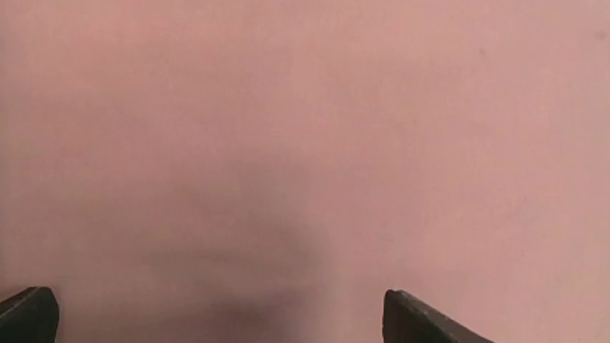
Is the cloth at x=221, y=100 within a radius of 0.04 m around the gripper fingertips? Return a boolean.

false

